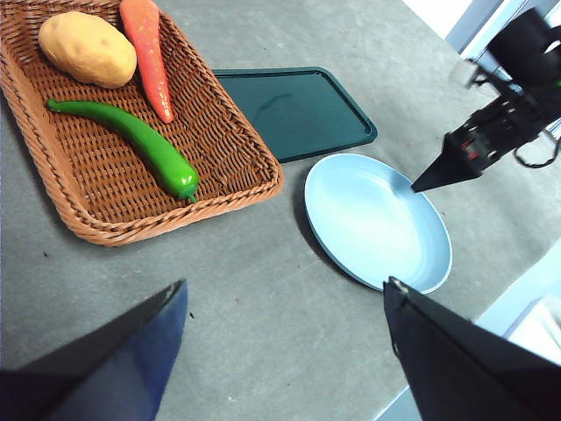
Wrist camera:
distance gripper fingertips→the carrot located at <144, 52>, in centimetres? 37.8 cm
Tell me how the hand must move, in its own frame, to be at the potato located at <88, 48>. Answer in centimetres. 19.3 cm to the left; 8.3 cm up; 30.3 cm forward
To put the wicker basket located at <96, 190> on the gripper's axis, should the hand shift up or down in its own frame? down
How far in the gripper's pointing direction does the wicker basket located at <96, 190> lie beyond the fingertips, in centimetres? 22.3 cm
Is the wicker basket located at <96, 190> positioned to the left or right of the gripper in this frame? left
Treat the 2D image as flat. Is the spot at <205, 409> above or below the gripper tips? below
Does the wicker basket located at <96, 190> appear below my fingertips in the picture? no
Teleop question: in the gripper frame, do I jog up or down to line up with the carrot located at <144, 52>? up
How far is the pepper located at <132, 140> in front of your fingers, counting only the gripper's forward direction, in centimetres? 26.4 cm
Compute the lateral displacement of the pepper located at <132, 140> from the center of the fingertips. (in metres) 0.147 m to the left
